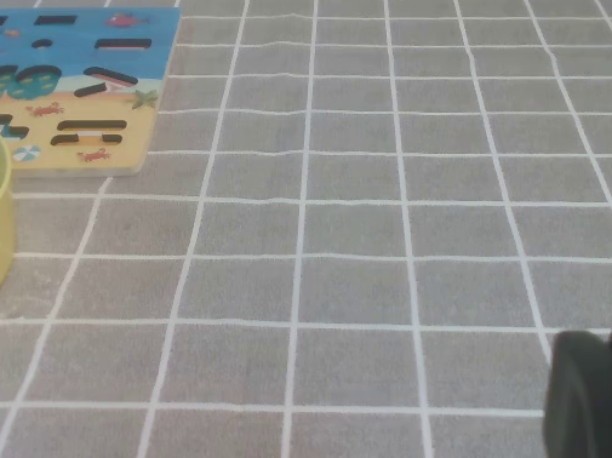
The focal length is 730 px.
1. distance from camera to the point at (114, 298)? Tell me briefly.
Depth: 31.4cm.
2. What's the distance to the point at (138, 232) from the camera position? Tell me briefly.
Approximately 34.6cm.
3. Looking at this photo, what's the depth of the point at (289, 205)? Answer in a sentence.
I'd say 35.7cm.
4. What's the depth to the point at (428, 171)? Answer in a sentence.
The point at (428, 171) sits about 37.1cm away.
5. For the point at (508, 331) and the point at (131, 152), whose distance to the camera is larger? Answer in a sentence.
That would be the point at (131, 152).
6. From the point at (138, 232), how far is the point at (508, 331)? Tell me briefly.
Estimated: 17.3cm.
